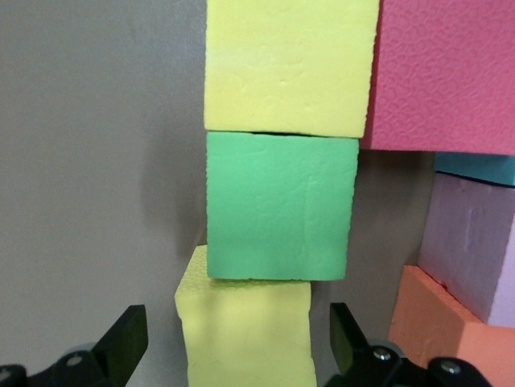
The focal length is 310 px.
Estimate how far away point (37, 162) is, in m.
0.181
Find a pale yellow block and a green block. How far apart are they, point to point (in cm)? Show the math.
Pale yellow block: at (245, 328), depth: about 13.2 cm
Green block: at (282, 189), depth: about 12.2 cm
Difference in the image plane: about 6.1 cm
Depth difference = 13.2 - 12.2 = 1.0 cm
Total distance = sqrt(difference in the image plane^2 + depth difference^2) = sqrt(6.1^2 + 1.0^2) = 6.2 cm
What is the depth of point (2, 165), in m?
0.181
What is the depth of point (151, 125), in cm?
17.7
